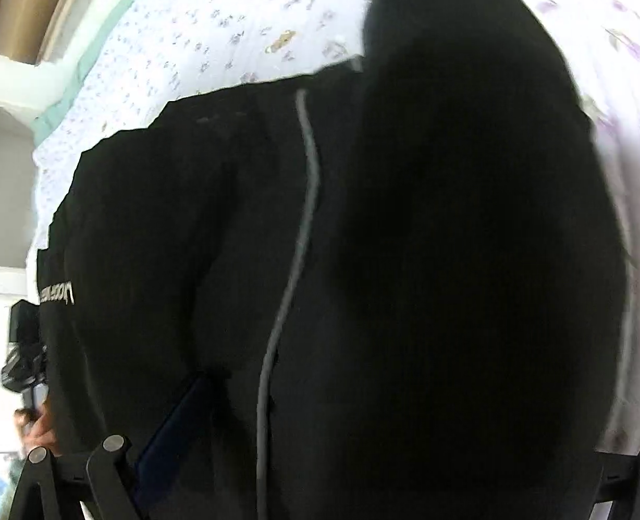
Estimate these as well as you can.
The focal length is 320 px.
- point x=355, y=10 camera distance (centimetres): 15.3
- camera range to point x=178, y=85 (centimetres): 26.7
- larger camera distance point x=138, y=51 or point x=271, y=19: point x=138, y=51
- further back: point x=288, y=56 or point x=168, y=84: point x=168, y=84
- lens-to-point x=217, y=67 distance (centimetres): 22.7
